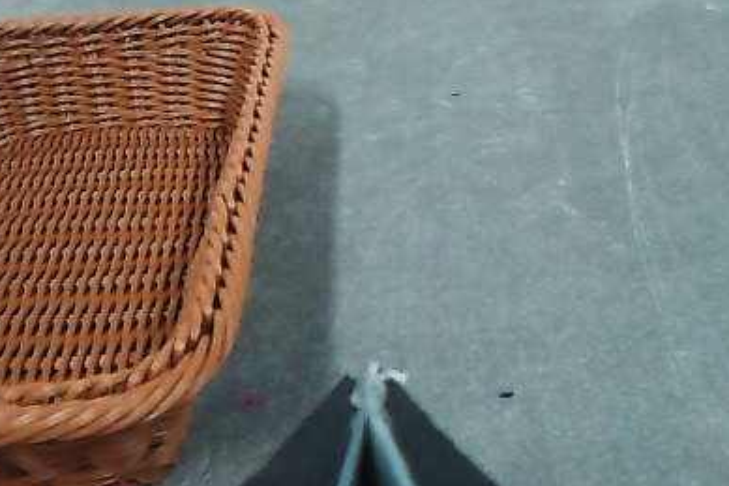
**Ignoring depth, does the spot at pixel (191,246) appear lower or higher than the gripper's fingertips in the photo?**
higher

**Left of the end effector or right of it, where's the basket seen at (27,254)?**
left

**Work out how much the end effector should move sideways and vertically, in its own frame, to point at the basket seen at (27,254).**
left: 146 mm / down: 66 mm

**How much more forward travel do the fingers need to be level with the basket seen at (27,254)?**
214 mm

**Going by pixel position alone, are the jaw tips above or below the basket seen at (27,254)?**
below

